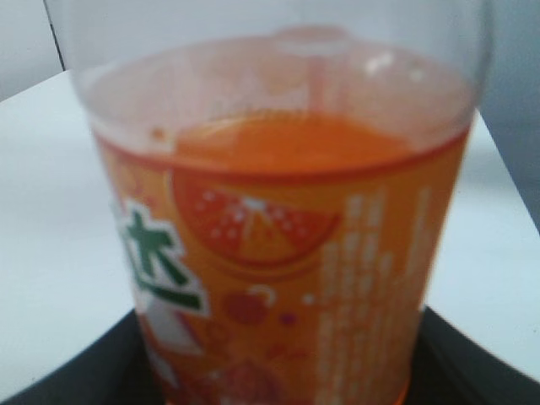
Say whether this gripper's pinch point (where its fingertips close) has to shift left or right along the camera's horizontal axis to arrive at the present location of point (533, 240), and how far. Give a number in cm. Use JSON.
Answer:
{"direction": "right", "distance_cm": 17.4}

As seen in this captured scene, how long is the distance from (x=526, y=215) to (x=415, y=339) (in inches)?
10.39

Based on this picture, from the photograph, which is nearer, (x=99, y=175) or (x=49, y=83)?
(x=99, y=175)

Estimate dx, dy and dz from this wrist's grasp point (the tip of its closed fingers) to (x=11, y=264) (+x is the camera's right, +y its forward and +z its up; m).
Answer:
(-0.172, 0.155, -0.014)

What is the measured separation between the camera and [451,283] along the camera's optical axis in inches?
9.85

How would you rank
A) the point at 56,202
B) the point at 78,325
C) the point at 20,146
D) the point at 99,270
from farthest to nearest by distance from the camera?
the point at 20,146
the point at 56,202
the point at 99,270
the point at 78,325

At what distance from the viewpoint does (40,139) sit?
1.413 ft

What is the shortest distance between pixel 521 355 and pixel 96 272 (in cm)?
24.4

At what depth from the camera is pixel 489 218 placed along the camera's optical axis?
0.302m

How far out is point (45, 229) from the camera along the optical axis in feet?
0.999

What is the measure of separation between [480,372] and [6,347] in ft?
0.772

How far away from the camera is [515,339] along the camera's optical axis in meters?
0.217

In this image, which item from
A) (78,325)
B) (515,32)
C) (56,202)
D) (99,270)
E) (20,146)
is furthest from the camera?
(515,32)

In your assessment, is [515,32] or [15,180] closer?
[15,180]

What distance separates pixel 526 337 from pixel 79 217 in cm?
29.9

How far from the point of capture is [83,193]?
0.342 metres

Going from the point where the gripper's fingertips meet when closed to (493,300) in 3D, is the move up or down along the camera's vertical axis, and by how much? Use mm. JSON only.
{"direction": "down", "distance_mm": 28}

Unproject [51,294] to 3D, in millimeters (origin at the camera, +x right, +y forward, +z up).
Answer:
(-131, 252, -63)

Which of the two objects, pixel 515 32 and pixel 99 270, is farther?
pixel 515 32

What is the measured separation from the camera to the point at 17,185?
35.7 centimetres

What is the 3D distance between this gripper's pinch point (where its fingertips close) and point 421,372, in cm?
4.3

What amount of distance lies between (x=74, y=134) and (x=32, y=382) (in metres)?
0.293

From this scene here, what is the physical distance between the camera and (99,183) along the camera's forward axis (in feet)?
1.166

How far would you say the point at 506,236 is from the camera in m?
0.285

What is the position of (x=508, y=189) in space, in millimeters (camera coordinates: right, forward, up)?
(189, 332, -1)

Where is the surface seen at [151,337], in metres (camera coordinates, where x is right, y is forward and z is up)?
(-0.026, 0.091, -0.032)

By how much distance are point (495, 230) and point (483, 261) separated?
0.038m
